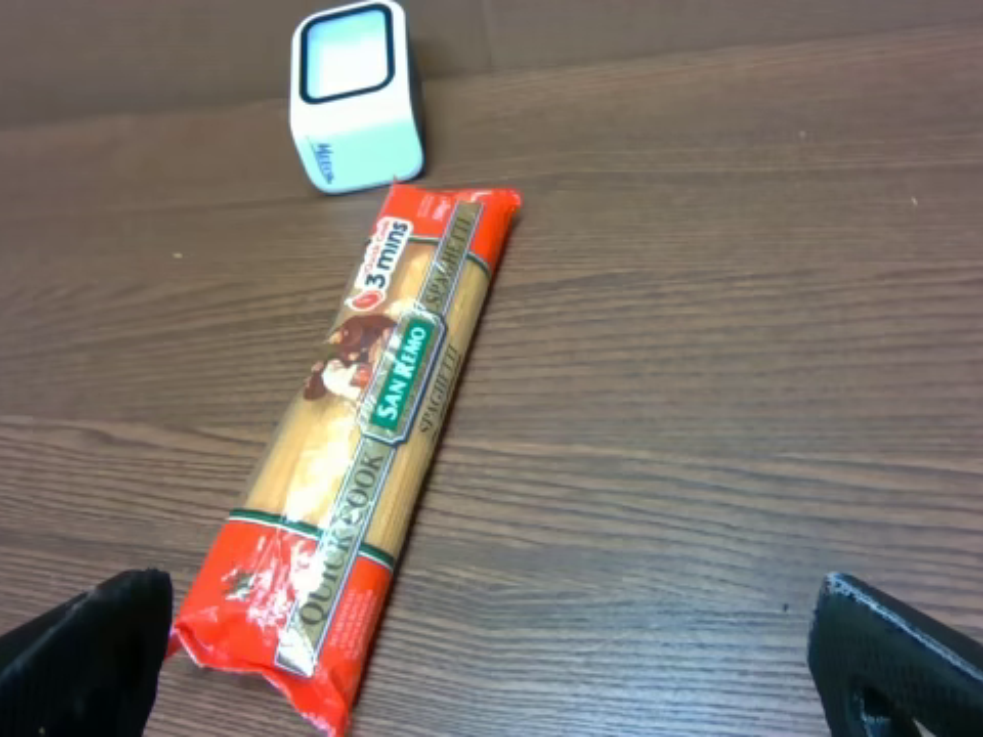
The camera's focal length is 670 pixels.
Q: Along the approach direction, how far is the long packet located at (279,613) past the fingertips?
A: 0.126 meters
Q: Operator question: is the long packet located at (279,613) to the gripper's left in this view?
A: yes
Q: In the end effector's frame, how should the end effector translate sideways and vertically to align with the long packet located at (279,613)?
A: 0.083 meters to the left, 0.128 meters down
